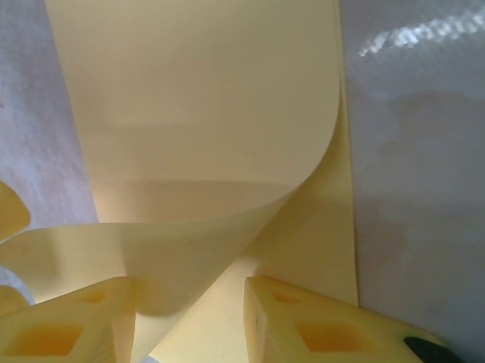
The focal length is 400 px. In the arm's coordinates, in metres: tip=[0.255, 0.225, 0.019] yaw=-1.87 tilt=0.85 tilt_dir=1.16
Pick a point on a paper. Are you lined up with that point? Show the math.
Paper: pixel (193, 8)
Going straight down, the gripper lands at: (215, 281)
Error right in the picture ≈ -0.009 m
Error up in the picture ≈ 0.063 m
Picture right, in the arm's axes = (cos(yaw), sin(yaw)) = (cos(-1.87), sin(-1.87)) = (-0.295, -0.956)
Picture up, in the arm's axes = (-sin(yaw), cos(yaw)) = (0.956, -0.295)
Move = error right × picture right + error up × picture up = -0.009 × (-0.295, -0.956) + 0.063 × (0.956, -0.295) = (0.063, -0.010) m
Goal = tip + move = (0.255, 0.225) + (0.063, -0.010) = (0.318, 0.215) m
Distance to move = √(0.063² + (-0.010)²) = 0.064 m
Lined up (within 0.02 m)? 0.064 ≥ 0.02, so no
